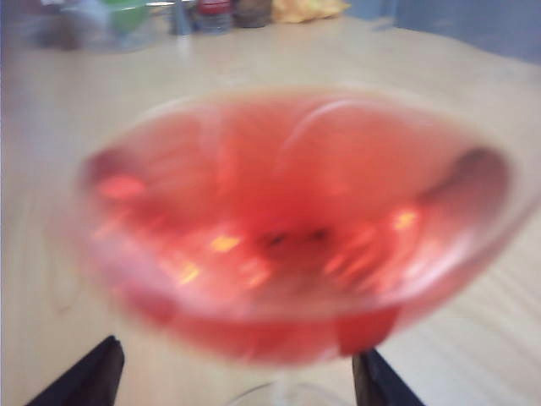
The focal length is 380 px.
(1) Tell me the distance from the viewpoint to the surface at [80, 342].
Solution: The distance between the lens and the surface at [80, 342] is 19 centimetres.
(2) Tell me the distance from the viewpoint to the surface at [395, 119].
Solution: The distance between the lens and the surface at [395, 119] is 43 centimetres.
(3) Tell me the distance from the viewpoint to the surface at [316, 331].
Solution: The distance between the lens and the surface at [316, 331] is 19 centimetres.
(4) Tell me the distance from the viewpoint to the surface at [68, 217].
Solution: The distance between the lens and the surface at [68, 217] is 28 centimetres.
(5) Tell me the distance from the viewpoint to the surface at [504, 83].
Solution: The distance between the lens and the surface at [504, 83] is 54 centimetres.
